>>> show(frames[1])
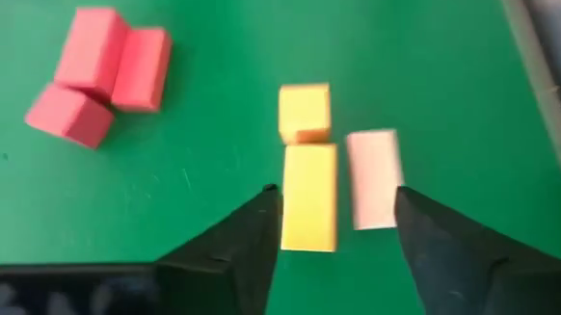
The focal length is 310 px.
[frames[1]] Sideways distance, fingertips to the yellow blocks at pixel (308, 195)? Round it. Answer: left 1 centimeter
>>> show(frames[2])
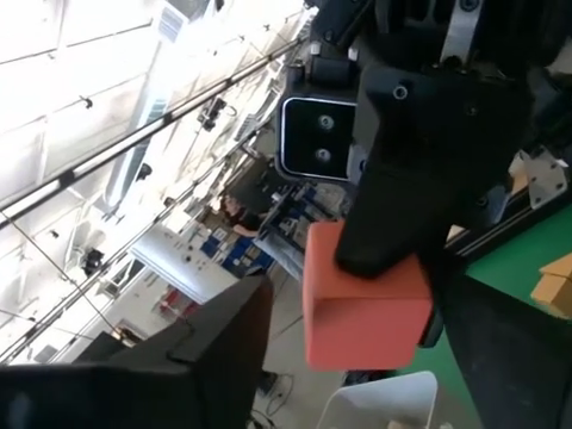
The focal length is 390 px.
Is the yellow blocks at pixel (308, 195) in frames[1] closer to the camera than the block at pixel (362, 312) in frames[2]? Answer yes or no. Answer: no
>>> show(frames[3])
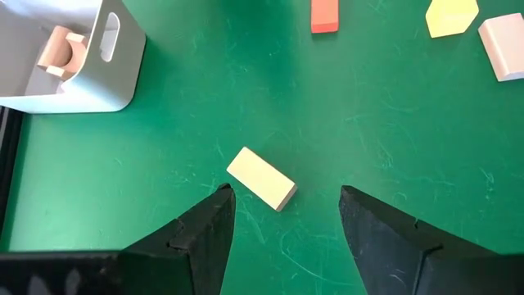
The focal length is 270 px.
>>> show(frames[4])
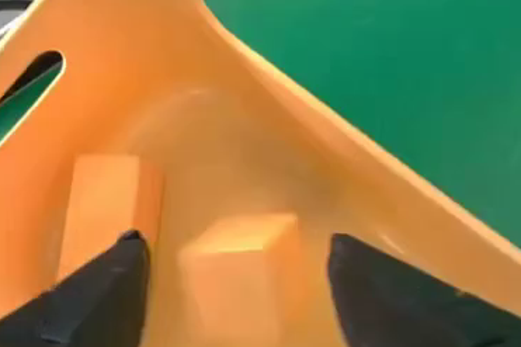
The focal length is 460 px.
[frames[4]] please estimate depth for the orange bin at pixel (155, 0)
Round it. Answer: 15 centimeters
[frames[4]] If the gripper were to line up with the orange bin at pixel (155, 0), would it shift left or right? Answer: left
